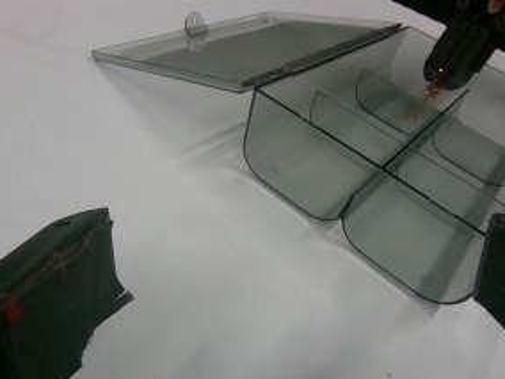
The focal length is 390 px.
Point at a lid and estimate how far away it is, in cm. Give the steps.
Pixel: (185, 54)
Edges: (93, 52), (344, 52)
Size in the image = 344 − 93 = 251 px
Actual size ≈ 15.5 cm
Depth = focal length × actual size / size in the image = 390 × 15.5 / 251 = 24.1 cm
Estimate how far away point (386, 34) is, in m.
0.257
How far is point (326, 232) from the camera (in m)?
0.181
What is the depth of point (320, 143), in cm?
15.9
